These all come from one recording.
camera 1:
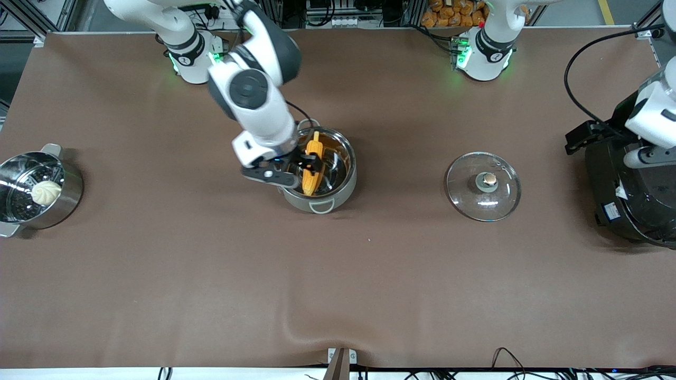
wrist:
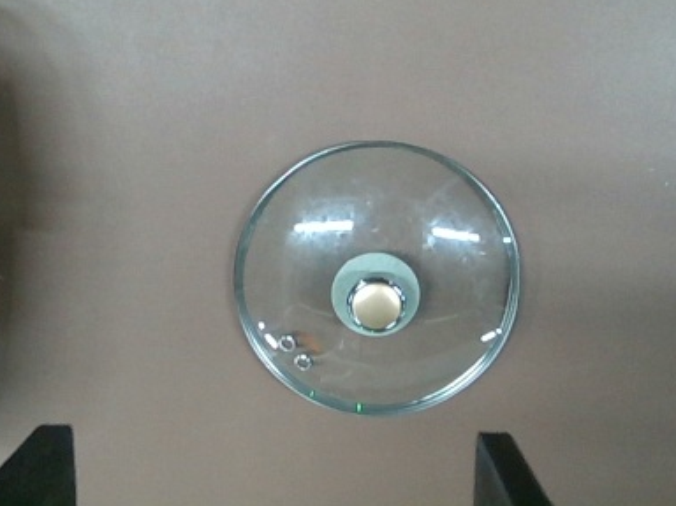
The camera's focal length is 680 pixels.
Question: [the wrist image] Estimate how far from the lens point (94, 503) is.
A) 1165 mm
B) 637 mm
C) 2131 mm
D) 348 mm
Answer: B) 637 mm

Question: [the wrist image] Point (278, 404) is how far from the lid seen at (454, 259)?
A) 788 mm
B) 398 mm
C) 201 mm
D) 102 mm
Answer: C) 201 mm

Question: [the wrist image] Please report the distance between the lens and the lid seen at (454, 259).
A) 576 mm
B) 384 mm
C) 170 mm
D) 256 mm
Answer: A) 576 mm

